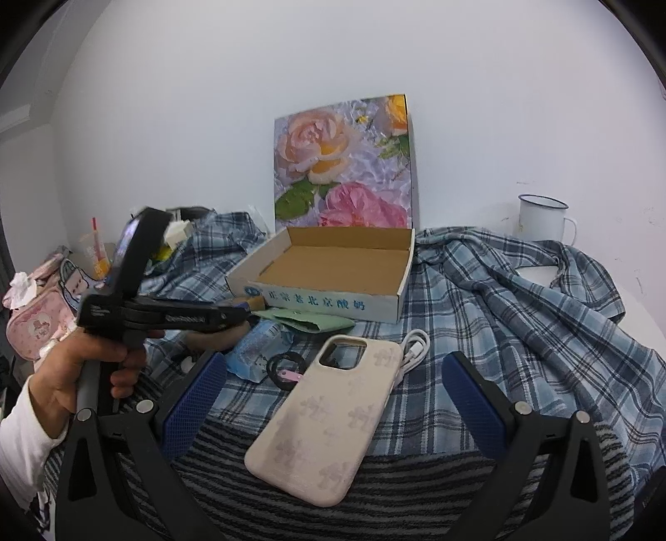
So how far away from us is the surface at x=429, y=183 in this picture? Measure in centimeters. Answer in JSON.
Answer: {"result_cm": 49.5}
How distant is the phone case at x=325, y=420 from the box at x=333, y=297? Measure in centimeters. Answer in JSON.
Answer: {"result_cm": 15.1}
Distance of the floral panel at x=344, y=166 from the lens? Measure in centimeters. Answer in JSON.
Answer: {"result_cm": 46.4}
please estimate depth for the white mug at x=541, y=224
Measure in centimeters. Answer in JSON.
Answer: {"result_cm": 32.4}
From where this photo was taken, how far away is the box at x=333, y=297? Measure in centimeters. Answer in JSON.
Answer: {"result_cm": 28.5}
